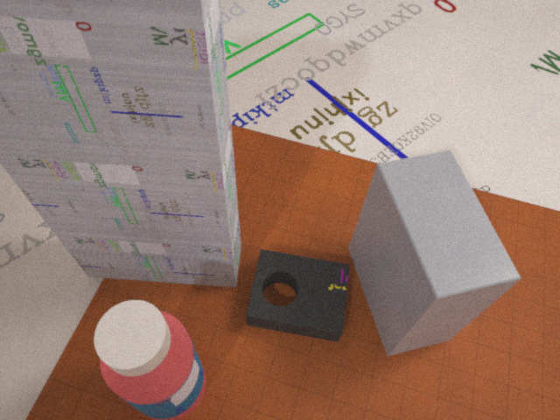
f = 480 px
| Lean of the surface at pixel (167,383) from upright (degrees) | 22 deg |
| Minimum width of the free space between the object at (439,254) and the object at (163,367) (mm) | 114 mm |
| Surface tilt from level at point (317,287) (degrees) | 0 deg |
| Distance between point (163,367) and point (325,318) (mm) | 116 mm |
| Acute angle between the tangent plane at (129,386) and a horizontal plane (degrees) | 67 deg |
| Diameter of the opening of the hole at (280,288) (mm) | 24 mm |
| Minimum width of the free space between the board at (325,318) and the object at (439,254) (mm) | 8 mm |
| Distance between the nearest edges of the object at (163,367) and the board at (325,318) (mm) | 37 mm |
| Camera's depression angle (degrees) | 58 deg |
